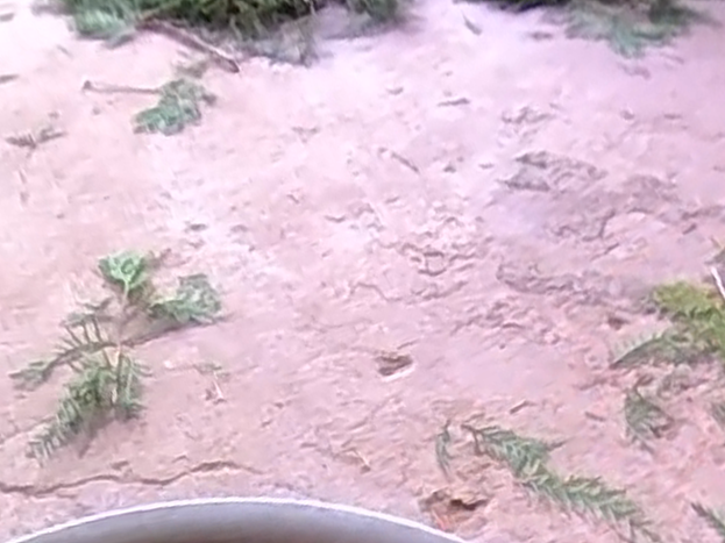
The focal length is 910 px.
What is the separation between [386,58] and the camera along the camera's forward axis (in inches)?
43.55

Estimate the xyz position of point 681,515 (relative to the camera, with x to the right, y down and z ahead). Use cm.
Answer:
(20.4, 15.7, 59.1)

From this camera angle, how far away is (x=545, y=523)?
0.588 meters

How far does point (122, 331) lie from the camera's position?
0.739 metres

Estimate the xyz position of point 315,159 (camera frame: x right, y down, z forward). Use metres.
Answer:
(-0.048, -0.116, 0.944)

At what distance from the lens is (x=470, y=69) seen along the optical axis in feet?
3.626

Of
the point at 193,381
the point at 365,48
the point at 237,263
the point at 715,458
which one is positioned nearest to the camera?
the point at 715,458

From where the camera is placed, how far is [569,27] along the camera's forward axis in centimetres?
120.5

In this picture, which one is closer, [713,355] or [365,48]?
[713,355]

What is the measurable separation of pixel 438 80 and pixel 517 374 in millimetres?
490

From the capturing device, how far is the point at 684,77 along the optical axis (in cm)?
108.7

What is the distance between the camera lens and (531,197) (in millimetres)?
884

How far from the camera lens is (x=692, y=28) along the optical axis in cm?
118.7

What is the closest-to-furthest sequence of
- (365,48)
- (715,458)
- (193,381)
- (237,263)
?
(715,458) → (193,381) → (237,263) → (365,48)

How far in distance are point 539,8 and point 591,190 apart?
458 millimetres

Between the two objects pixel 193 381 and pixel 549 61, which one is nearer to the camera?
pixel 193 381

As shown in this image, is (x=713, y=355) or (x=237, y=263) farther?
(x=237, y=263)

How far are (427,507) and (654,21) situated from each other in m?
0.846

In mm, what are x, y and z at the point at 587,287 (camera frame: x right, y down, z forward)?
(189, 14, 774)

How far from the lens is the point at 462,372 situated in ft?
2.284

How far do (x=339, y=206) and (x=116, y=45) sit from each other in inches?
18.79

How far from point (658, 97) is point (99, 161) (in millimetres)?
625

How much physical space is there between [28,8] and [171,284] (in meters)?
0.650
